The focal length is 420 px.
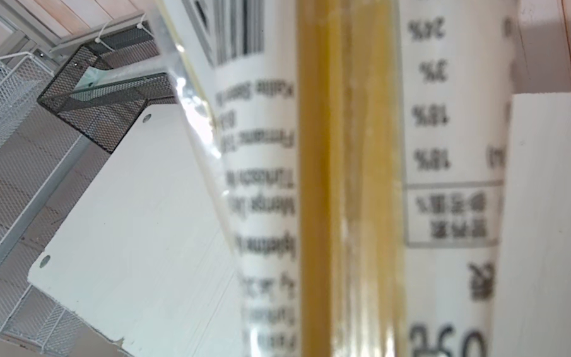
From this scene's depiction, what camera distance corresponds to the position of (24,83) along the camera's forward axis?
2.220ft

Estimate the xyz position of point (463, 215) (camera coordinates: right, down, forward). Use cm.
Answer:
(2.4, 0.5, 5.3)

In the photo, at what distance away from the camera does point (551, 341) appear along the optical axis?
15.6cm

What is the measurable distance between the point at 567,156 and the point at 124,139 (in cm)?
43.9

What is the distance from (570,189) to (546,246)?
29mm

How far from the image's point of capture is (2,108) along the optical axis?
0.673 metres

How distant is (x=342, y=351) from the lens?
66 millimetres

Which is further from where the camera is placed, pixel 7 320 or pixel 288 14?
pixel 7 320

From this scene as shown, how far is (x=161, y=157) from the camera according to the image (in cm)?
42.3

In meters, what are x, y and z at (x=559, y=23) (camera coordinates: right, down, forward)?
(0.257, -0.136, 0.352)

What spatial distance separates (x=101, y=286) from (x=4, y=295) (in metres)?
0.454

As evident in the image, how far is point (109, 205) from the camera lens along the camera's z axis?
43.0cm

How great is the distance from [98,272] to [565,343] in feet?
1.104

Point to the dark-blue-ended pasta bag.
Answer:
[346, 167]

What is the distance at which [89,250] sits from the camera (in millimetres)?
406

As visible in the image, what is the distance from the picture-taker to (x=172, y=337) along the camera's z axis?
284 millimetres

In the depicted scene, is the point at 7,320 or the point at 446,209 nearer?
the point at 446,209
